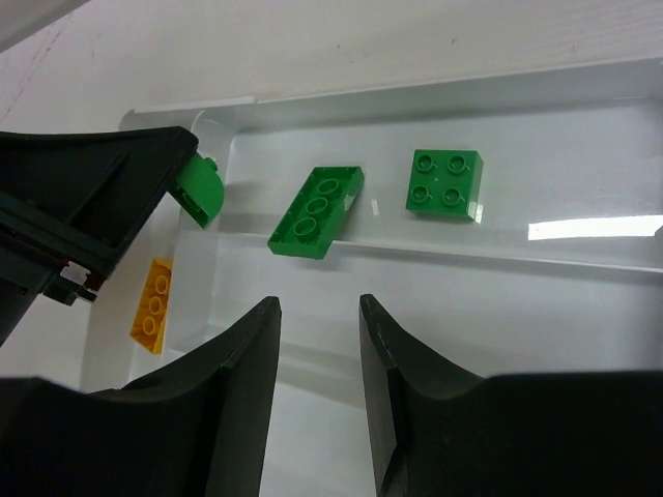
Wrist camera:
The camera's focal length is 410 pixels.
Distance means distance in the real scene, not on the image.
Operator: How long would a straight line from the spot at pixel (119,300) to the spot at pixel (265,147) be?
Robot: 17 cm
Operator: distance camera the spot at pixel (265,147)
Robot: 28 cm
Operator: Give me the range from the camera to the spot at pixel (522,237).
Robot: 20 cm
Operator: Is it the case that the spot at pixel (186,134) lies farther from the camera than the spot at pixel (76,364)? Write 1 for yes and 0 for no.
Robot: 0
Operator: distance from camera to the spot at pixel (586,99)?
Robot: 19 cm
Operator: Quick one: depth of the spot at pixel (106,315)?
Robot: 31 cm
